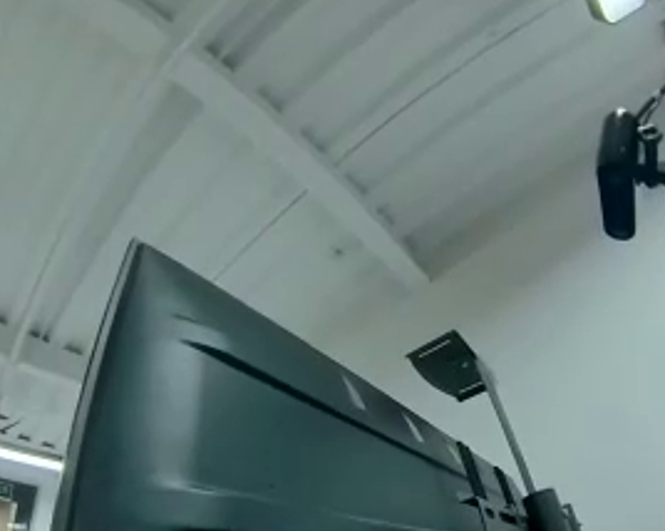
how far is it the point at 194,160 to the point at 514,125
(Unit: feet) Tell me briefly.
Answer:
~4.4 feet
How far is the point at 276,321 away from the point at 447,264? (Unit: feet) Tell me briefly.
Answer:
About 3.2 feet, straight-line.
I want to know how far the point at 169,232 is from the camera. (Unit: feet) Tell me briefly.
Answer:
About 5.6 feet from the camera.
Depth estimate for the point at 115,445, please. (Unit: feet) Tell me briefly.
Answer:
0.6 feet or so.
